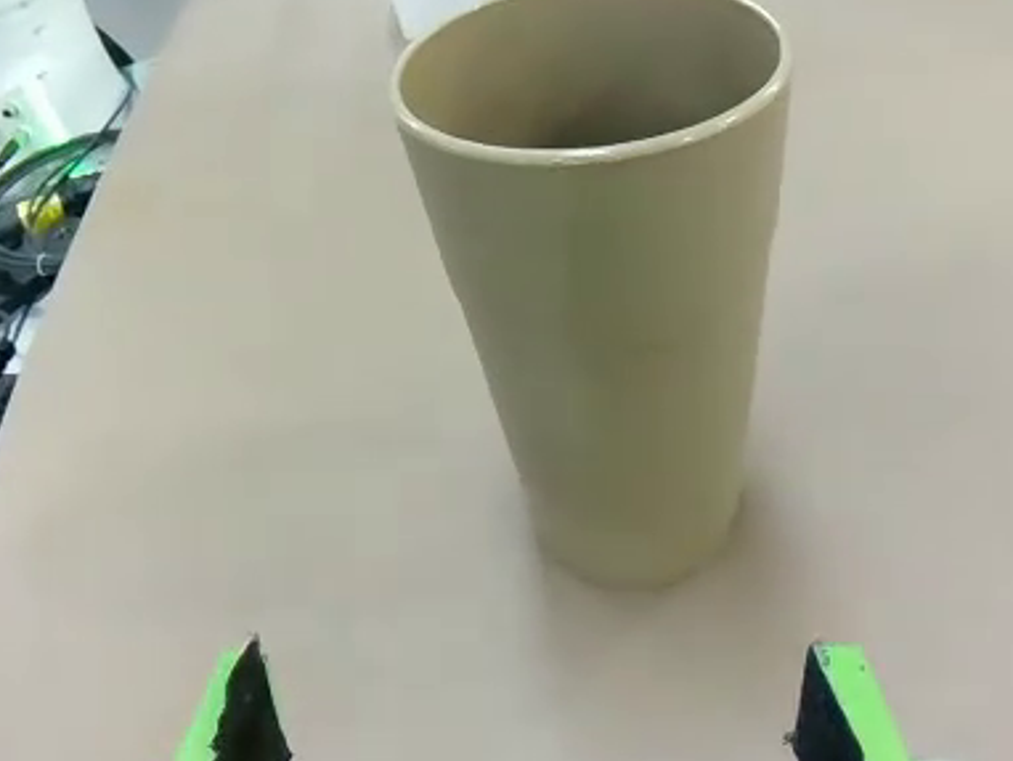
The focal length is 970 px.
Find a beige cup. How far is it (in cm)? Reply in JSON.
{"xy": [597, 232], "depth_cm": 18.6}
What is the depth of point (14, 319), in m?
0.684
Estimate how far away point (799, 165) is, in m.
0.428
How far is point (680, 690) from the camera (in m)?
0.260
